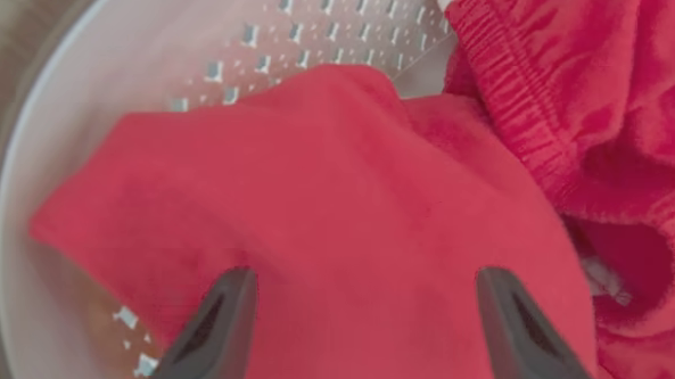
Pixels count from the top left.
Am I right that the surface at x=457, y=123 is closer to the camera than the surface at x=75, y=311, or not?
[a] No
[b] Yes
a

How do the surface at x=317, y=52 and the surface at x=80, y=189 compare, which is closer to the camera?
[a] the surface at x=80, y=189
[b] the surface at x=317, y=52
a

Depth reading at the plain red garment located at x=334, y=188?
[a] 10.4 cm
[b] 22.7 cm
a

Of the surface at x=281, y=169 and the surface at x=655, y=357, which is a longer way from the camera?
[a] the surface at x=655, y=357
[b] the surface at x=281, y=169
a

Work out how far the surface at x=66, y=54 is from the camera's viewpoint.
[a] 10.1 cm
[b] 19.6 cm
a

If you stretched a string from the surface at x=75, y=311 straight to the plain red garment located at x=334, y=188, how long would it be?
[a] 1.6 cm
[b] 3.6 cm
[c] 2.5 cm
[d] 5.4 cm
d

